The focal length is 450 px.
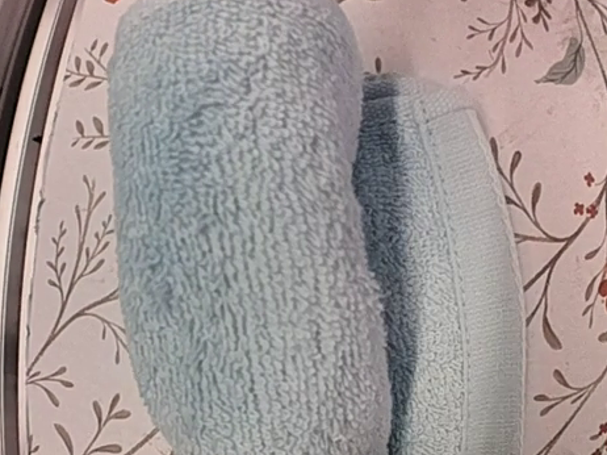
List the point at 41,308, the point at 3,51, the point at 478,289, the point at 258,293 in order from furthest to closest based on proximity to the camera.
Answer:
1. the point at 3,51
2. the point at 41,308
3. the point at 478,289
4. the point at 258,293

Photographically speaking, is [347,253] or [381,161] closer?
[347,253]

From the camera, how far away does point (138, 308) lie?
73 mm

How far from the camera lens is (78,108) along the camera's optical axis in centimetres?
13.2

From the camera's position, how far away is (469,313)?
0.336 feet

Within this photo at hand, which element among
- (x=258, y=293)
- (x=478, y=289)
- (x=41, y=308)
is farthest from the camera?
(x=41, y=308)

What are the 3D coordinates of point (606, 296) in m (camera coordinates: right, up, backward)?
(0.091, -0.019, -0.112)

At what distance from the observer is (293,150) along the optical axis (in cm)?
7.1

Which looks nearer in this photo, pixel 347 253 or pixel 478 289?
pixel 347 253

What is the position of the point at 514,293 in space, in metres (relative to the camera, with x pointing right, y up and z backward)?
(0.054, -0.016, -0.106)

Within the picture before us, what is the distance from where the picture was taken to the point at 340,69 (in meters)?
0.08

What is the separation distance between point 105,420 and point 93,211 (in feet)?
0.21

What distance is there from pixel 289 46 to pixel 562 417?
12.1cm

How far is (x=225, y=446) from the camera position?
6.8cm

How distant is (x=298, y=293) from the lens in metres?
0.07

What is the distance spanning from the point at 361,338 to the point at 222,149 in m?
0.04

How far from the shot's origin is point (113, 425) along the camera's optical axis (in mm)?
117

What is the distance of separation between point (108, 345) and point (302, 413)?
0.08 meters

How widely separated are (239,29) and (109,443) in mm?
119

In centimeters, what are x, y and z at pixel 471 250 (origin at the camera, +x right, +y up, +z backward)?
(4.1, -0.5, -10.5)

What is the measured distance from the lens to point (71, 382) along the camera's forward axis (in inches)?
4.71

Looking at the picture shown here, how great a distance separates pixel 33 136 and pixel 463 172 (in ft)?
0.52

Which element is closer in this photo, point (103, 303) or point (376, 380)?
point (376, 380)
